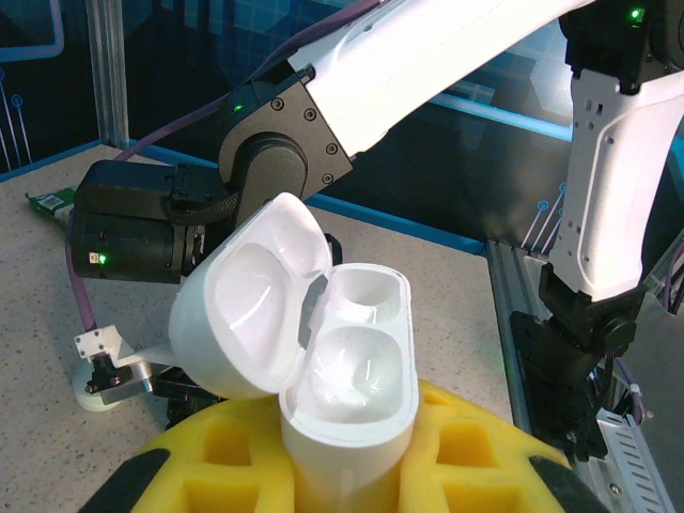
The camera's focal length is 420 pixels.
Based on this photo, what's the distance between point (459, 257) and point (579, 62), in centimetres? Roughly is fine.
41cm
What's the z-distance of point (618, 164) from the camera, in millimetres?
295mm
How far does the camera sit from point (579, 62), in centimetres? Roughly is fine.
29cm
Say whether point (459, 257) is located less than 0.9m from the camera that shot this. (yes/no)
Yes
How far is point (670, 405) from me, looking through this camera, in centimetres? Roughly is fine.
48cm
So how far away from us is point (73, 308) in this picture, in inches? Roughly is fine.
16in
